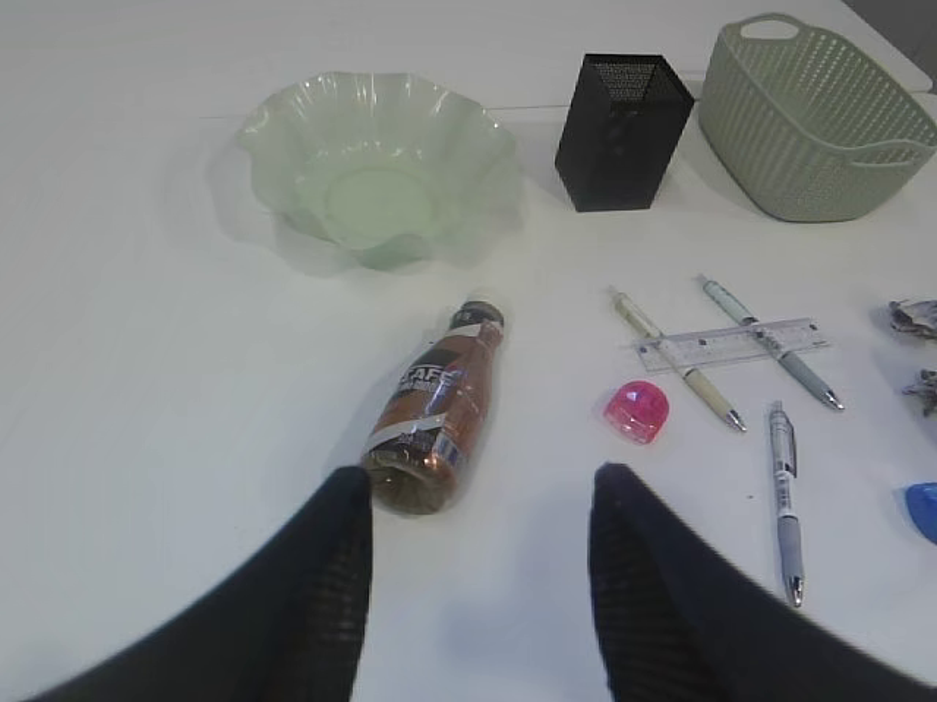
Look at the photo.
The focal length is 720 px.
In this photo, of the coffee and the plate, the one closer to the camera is the coffee.
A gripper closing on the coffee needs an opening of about fifty-seven millimetres.
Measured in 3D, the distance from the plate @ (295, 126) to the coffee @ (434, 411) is three hundred three millimetres.
